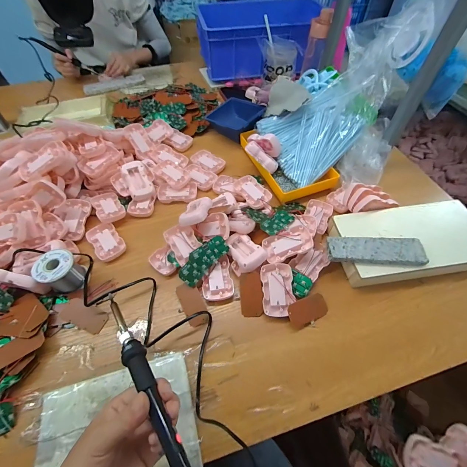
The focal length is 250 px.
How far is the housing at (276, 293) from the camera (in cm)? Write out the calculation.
Edge pixels: (276, 263), (280, 317)
Real size ≈ 9.3 cm
Size in pixels = sqrt((280 - 276)^2 + (317 - 263)^2) = 54 px
Depth = focal length * real size / size in pixels = 250 * 9.3 / 54 = 43.1 cm
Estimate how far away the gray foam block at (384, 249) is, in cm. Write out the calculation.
Edge pixels: (327, 250), (425, 252)
Real size ≈ 17.0 cm
Size in pixels = sqrt((425 - 327)^2 + (252 - 250)^2) = 98 px
Depth = focal length * real size / size in pixels = 250 * 17.0 / 98 = 43.4 cm
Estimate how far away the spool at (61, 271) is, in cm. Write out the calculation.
Edge pixels: (30, 271), (86, 271)
Real size ≈ 9.7 cm
Size in pixels = 86 - 30 = 56 px
Depth = focal length * real size / size in pixels = 250 * 9.7 / 56 = 43.3 cm
